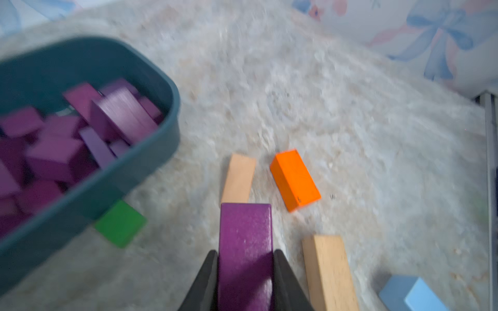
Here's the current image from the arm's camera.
> How wide is the orange block at column 299, row 192, for grasping purposes?
about 1.5 inches
> Of the dark teal storage bin and the long purple brick at column 246, row 238, which lies nearer to the camera?
the long purple brick
